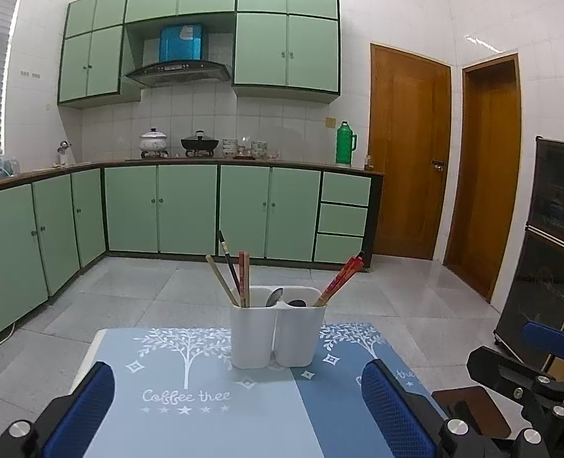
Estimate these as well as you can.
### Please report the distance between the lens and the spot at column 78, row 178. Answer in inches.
69.0 in.

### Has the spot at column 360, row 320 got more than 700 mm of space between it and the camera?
Yes.

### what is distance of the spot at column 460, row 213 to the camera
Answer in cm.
269.6 cm.

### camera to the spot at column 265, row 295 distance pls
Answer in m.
0.500 m.

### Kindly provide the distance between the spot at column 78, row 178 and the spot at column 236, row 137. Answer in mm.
1369 mm.

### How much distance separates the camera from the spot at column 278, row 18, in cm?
196.0 cm.

